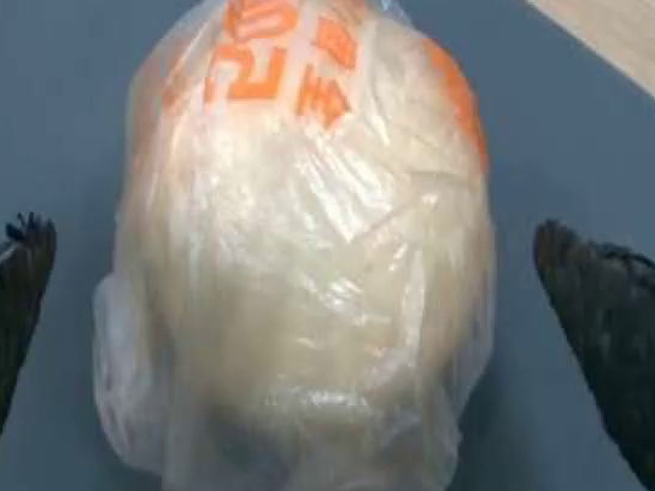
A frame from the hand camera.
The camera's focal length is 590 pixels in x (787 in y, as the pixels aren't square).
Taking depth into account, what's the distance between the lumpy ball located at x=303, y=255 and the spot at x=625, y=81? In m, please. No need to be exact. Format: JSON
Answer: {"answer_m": 0.14}
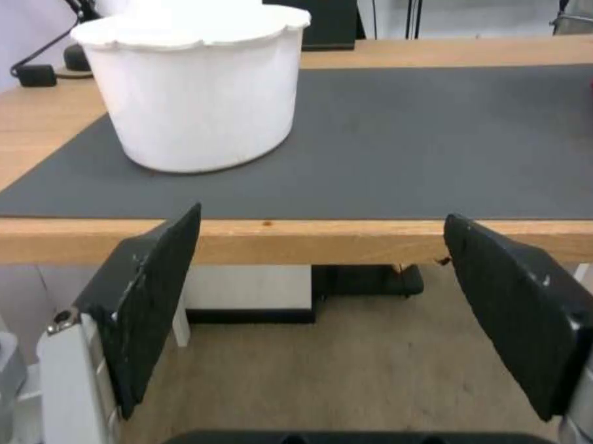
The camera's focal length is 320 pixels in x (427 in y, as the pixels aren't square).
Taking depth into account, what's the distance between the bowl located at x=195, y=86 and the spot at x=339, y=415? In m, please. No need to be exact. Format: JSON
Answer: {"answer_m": 0.88}
